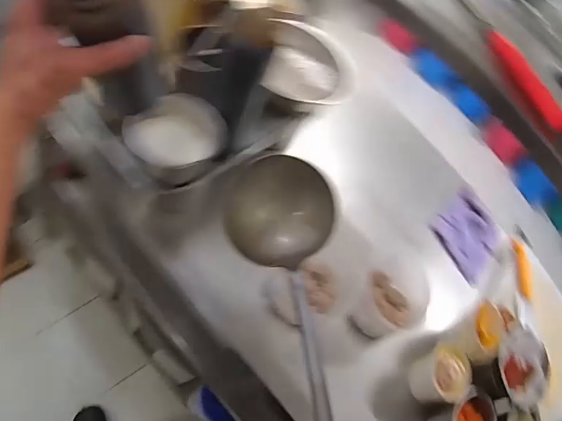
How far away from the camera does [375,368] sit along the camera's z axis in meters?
0.776

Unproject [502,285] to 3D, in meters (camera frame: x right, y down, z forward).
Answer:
(0.541, 0.170, 0.977)

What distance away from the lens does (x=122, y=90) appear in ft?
1.340

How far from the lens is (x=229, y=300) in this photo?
0.711 metres

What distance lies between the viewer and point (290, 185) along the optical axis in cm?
51.9

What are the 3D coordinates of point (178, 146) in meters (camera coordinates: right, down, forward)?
(-0.148, -0.093, 0.643)

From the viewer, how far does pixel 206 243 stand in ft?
2.504

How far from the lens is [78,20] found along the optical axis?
241 millimetres

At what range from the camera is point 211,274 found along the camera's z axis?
0.727 metres

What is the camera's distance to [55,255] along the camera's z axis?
4.441 ft

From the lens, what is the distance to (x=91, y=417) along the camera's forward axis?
1194 mm

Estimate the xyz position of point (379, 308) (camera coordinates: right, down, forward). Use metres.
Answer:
(0.183, 0.169, 0.786)
